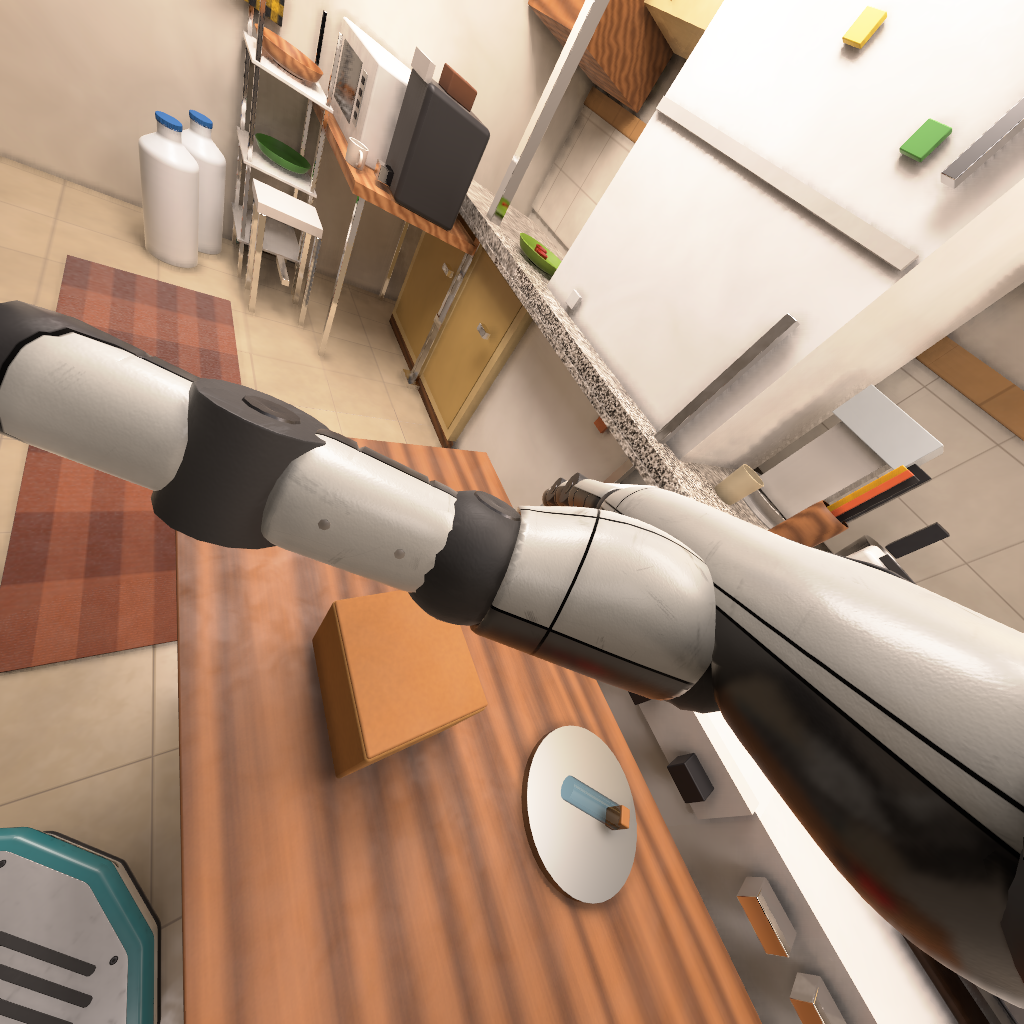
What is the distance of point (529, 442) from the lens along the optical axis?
156.8 cm

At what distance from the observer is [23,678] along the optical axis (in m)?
0.791

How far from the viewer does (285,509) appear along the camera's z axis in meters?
0.067

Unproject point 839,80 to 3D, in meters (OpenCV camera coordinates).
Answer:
(0.714, -0.941, 0.823)

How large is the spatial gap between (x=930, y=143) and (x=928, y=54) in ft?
0.602

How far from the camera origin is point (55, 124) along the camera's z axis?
5.045ft

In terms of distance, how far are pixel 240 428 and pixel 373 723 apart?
1.050ft

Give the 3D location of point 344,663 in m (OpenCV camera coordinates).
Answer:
(-0.147, 0.133, 0.331)

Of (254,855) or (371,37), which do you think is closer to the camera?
(254,855)

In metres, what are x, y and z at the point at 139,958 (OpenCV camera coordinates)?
(-0.528, 0.633, 0.535)

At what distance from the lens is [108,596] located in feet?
3.052

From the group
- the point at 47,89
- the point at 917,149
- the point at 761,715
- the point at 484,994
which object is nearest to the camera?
the point at 761,715

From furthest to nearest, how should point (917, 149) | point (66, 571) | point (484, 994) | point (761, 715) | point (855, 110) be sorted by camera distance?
point (66, 571), point (855, 110), point (917, 149), point (484, 994), point (761, 715)

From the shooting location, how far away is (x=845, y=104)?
0.816 meters

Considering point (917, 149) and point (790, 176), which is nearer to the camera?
point (917, 149)

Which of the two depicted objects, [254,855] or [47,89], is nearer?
[254,855]

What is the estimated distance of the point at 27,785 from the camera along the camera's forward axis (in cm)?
71.9

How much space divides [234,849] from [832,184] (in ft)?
4.792

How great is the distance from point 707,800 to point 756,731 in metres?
0.674

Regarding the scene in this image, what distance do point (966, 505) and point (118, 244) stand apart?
3.288 metres

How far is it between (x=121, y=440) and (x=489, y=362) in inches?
68.77

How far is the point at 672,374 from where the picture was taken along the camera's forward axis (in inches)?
43.75

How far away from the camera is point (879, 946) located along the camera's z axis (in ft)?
1.661
